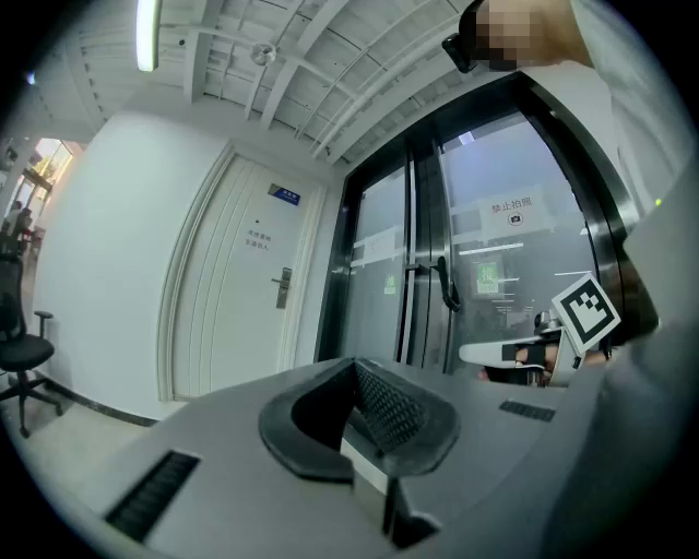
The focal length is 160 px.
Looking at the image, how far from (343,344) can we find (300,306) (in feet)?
1.552

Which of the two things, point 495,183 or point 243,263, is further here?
point 243,263

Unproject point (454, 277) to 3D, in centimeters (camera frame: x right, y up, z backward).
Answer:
(50.4, 0.4, -73.2)

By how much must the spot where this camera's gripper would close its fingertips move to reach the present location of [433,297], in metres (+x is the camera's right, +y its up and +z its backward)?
(0.401, -0.042, -0.671)

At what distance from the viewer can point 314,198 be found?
1.492 meters

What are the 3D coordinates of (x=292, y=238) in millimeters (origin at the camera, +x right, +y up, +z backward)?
(-516, 348, -1364)

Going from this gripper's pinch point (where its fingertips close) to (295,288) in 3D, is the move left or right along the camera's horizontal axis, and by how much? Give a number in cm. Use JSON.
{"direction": "left", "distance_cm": 47.2}

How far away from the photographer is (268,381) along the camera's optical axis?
7.2 centimetres

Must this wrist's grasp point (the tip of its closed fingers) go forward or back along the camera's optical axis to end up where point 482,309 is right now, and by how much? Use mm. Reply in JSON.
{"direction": "forward", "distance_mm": 490}

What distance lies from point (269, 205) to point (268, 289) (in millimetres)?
708

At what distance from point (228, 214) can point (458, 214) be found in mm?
1556

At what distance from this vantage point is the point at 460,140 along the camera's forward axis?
0.814m

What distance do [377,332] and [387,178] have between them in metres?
1.313

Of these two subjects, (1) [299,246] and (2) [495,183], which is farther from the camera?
(1) [299,246]

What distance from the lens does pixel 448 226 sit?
30.05 inches

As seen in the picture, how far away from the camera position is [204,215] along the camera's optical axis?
94.2 cm

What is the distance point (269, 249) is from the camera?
1.243 m

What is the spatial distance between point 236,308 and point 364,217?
1.314 meters

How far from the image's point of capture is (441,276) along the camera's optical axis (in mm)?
677

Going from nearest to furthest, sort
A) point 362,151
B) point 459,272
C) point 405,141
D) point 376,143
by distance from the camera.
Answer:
1. point 459,272
2. point 405,141
3. point 376,143
4. point 362,151

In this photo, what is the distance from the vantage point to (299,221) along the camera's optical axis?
4.622 ft

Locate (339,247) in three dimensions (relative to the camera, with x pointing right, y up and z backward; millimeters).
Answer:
(-121, 300, -1559)

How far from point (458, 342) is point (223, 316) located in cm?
145.3

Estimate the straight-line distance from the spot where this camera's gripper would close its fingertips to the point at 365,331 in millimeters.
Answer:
1088

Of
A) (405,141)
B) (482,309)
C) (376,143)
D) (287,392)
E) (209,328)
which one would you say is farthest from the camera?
(376,143)

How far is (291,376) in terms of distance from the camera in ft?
0.263

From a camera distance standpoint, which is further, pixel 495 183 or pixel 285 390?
pixel 495 183
